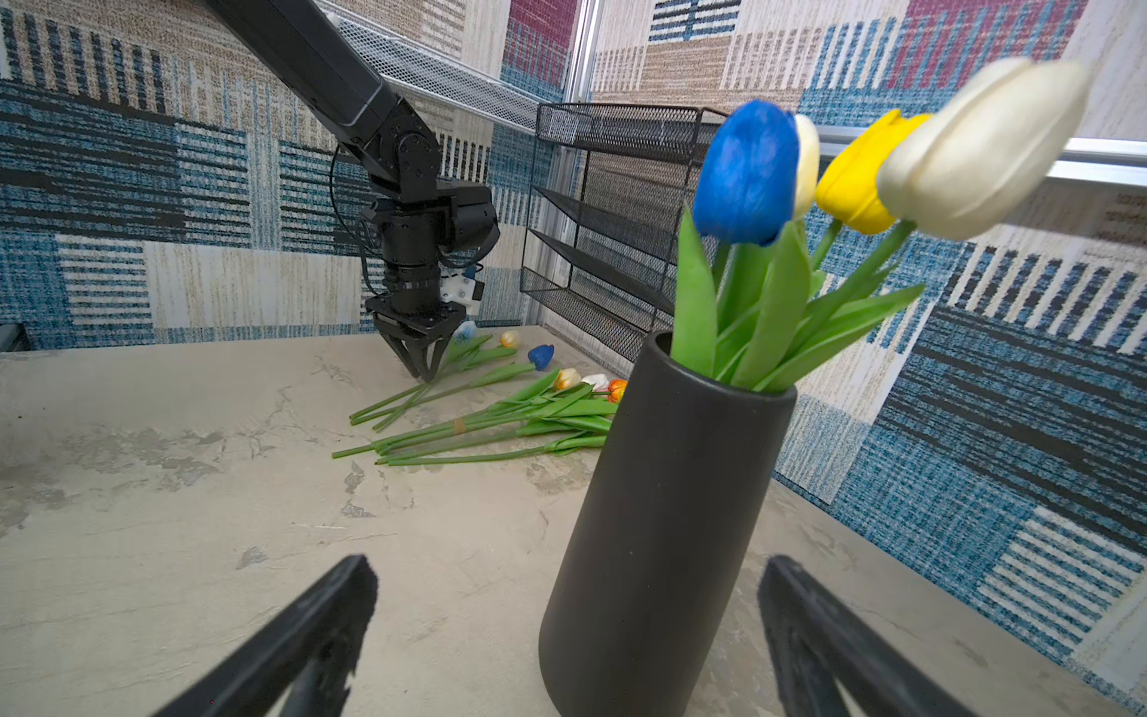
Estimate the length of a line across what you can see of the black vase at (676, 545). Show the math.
Physical size ~ 8.0 cm
Edge pixels: (581, 512), (740, 568)
Apparent size = sqrt((740 - 581)**2 + (568 - 512)**2) = 169 px
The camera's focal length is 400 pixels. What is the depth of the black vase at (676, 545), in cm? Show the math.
Distance = focal length * physical size / apparent size = 400 * 8.0 / 169 = 18.9 cm
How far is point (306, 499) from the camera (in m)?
0.338
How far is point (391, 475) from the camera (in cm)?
38.4
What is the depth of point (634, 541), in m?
0.188
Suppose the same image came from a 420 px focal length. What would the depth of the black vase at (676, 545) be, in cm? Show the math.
Distance = focal length * physical size / apparent size = 420 * 8.0 / 169 = 19.9 cm
